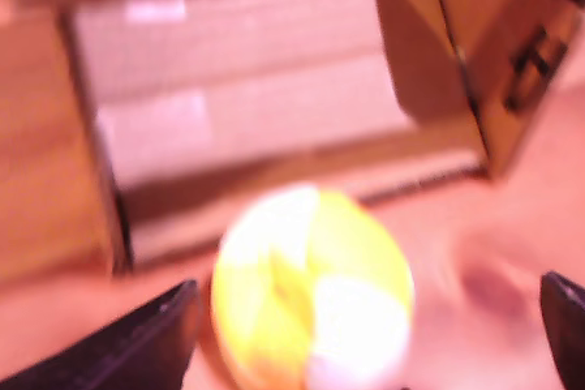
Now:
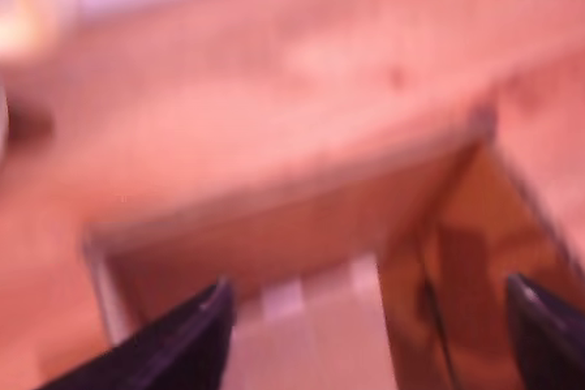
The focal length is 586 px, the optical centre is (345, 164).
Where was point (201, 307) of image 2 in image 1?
on the gripper
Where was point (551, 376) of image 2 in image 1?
on the gripper
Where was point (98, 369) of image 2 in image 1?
on the gripper
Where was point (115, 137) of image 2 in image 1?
out of view
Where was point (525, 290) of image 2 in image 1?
on the gripper
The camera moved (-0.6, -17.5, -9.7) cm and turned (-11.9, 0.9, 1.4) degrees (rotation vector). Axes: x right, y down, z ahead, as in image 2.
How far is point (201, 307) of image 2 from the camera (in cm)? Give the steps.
Match in image 1: it moves with the camera, so can't triangulate
Depth ≈ 11.2 cm
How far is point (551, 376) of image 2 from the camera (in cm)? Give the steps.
Match in image 1: it moves with the camera, so can't triangulate
Depth ≈ 10.3 cm
